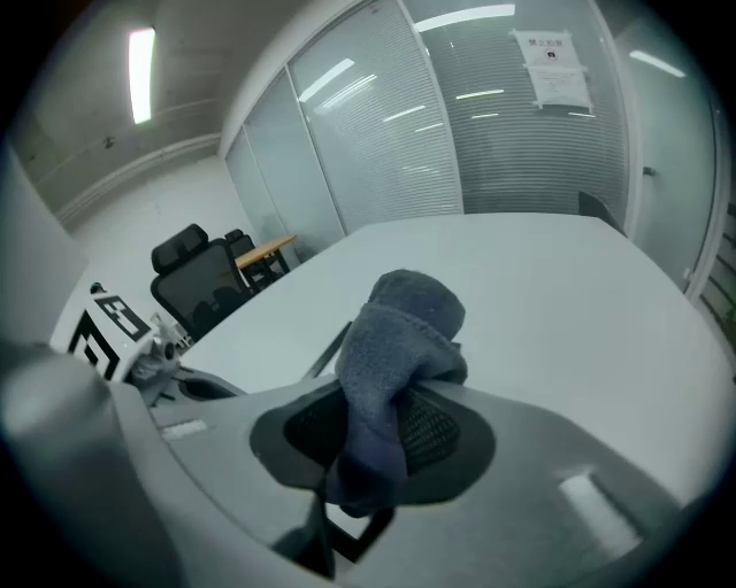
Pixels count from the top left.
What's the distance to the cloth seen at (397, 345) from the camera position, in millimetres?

80 mm

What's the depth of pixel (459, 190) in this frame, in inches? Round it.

37 in

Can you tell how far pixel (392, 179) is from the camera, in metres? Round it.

1.14 m

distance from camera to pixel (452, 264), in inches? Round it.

13 in

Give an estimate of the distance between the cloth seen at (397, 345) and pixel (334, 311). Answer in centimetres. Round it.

24 cm

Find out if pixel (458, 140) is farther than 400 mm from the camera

yes

